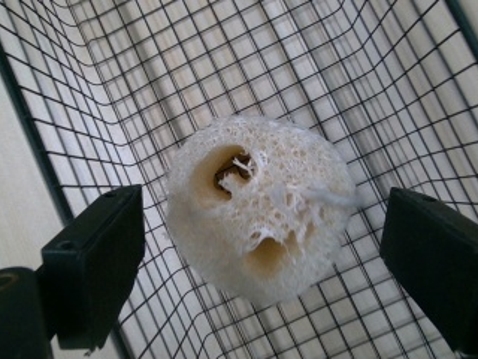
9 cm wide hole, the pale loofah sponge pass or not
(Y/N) Y.
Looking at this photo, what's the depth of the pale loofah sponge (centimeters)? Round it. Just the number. 10
